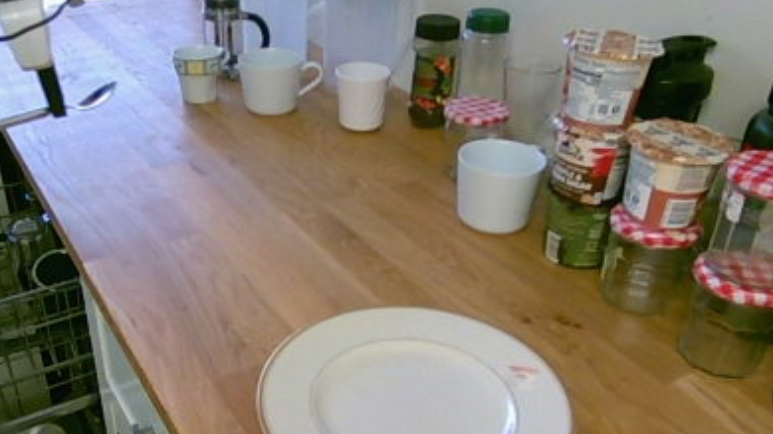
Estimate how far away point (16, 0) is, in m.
0.829
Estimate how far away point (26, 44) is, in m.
0.844
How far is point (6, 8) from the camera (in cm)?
82.6
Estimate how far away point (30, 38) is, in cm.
84.2
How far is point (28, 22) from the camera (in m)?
0.834
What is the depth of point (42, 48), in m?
0.851
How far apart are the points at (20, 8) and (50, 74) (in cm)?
13.0
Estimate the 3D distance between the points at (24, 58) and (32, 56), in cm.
0.9
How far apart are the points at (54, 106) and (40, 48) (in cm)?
14.3
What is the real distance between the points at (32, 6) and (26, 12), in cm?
0.9
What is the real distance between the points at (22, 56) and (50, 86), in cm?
11.5
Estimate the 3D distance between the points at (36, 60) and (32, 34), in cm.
2.9
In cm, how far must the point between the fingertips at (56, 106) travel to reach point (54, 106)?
1.1
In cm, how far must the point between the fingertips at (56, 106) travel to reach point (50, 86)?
3.8
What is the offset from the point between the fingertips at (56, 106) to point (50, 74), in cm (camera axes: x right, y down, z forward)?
0.7, -3.0, -4.5
